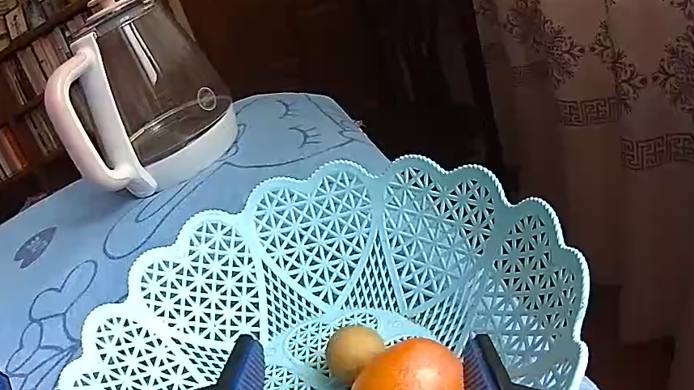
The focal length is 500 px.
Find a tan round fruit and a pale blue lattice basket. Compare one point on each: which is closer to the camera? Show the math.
Tan round fruit: pixel (355, 353), depth ~ 19.3 cm
Pale blue lattice basket: pixel (220, 276), depth ~ 26.1 cm
Comparison: 19.3 < 26.1
Answer: tan round fruit
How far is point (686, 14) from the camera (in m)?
0.518
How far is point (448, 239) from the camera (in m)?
0.238
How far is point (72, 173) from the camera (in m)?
1.977
